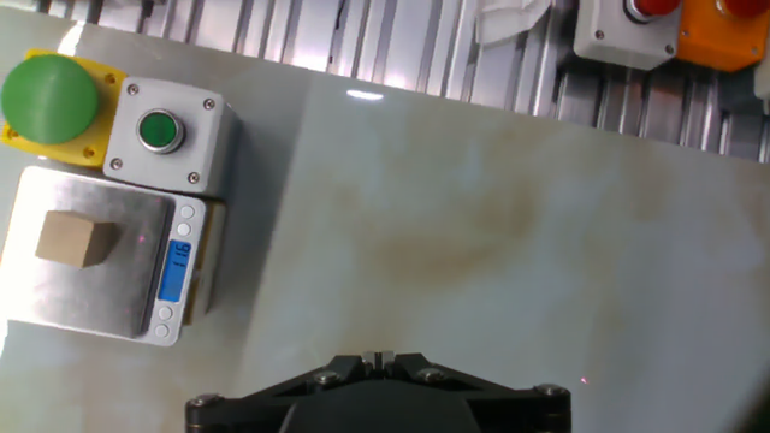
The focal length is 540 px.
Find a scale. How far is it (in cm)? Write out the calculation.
Location: (129, 298)
Edges: (96, 333), (123, 184)
Size in pixels = sqrt((123 - 96)**2 + (333 - 184)**2) = 151 px
Actual size ~ 10.1 cm
Depth = focal length * actual size / size in pixels = 540 * 10.1 / 151 = 36.1 cm
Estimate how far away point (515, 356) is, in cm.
45.6
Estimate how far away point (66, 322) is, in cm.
36.2
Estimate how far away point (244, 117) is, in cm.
44.6
